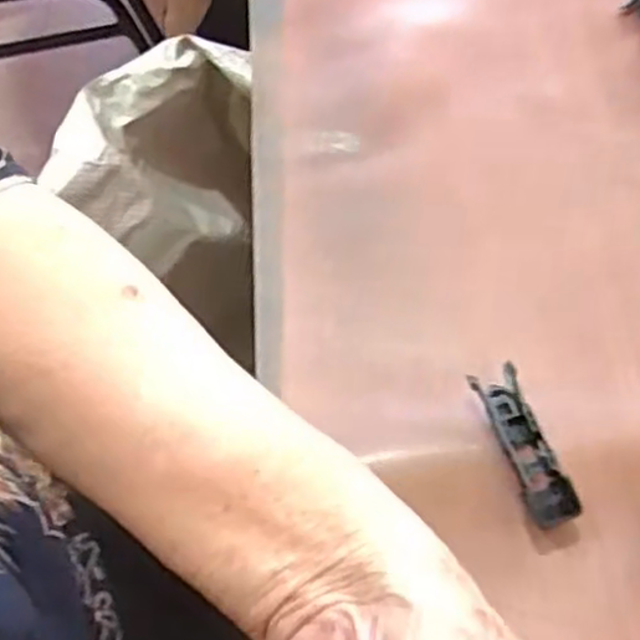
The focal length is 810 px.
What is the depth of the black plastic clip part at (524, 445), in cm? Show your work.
Edges: (504, 363), (574, 518)
Actual size: about 7.1 cm
Apparent size = sqrt((574 - 504)^2 + (518 - 363)^2) = 170 px
Distance = focal length * actual size / apparent size = 810 * 7.1 / 170 = 33.8 cm
